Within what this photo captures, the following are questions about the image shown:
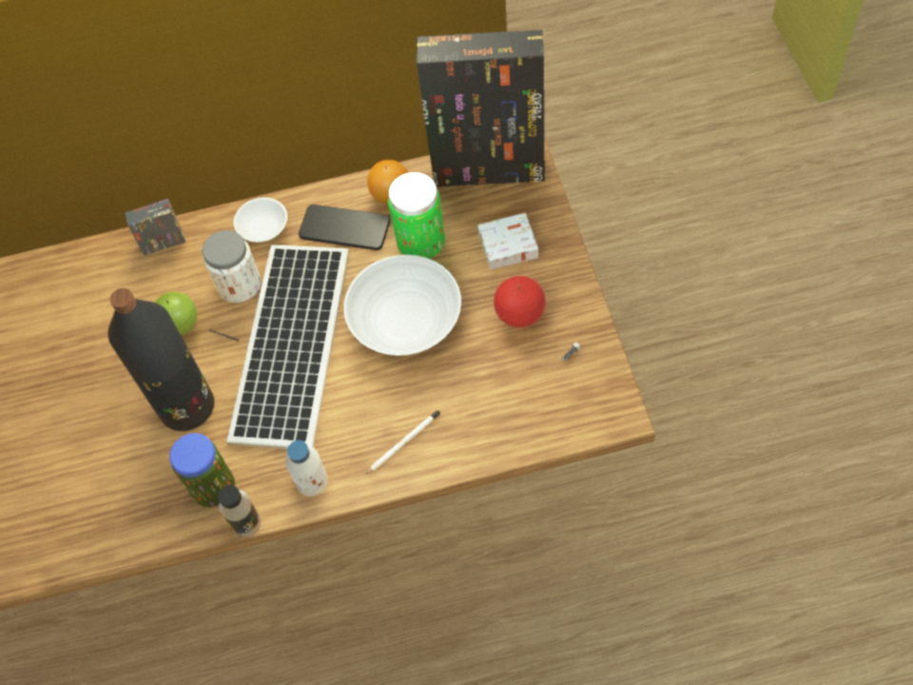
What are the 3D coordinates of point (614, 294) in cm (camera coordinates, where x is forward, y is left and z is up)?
(274.3, -37.8, 11.5)

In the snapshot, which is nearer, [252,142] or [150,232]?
[150,232]

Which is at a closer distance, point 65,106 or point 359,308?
point 359,308

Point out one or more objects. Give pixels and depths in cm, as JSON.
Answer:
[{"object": "jar", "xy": [417, 215], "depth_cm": 176.5}, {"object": "pencil", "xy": [404, 441], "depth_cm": 170.1}]

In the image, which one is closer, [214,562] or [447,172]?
[447,172]

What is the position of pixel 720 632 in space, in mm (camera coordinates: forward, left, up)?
(2325, -534, -586)

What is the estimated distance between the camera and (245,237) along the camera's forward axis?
189.3cm

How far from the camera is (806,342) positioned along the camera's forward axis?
2642 mm

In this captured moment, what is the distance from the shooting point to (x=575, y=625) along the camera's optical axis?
7.720 feet

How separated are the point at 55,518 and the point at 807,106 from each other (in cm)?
216.9

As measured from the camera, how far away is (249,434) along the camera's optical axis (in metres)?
1.715

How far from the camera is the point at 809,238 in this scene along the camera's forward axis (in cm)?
278.3

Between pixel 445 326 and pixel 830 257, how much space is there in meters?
1.345

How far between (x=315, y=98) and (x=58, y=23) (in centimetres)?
48.6

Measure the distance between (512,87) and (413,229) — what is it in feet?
0.868

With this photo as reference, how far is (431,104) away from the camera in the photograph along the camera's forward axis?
5.786 feet

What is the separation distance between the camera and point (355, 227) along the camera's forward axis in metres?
1.902

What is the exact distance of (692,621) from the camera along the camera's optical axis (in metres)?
2.340
